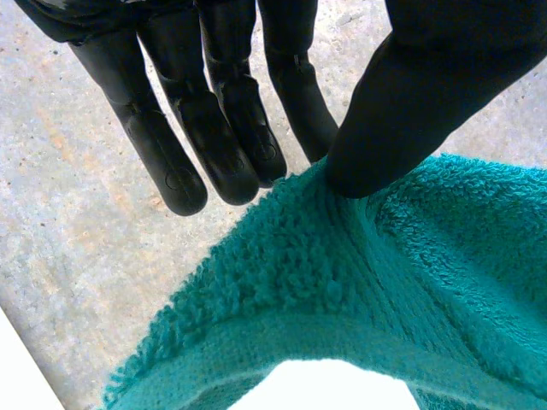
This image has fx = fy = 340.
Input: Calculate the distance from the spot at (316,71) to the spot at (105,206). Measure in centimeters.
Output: That's roughly 51.6 cm.
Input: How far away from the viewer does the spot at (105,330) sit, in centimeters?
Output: The camera is 62.2 cm from the spot at (105,330).
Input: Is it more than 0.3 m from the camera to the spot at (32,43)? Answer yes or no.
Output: yes
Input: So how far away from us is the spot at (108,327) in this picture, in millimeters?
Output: The spot at (108,327) sits about 624 mm away.
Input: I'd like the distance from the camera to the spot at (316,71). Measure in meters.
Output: Somewhere near 0.730 m.
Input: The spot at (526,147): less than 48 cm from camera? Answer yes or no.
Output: no
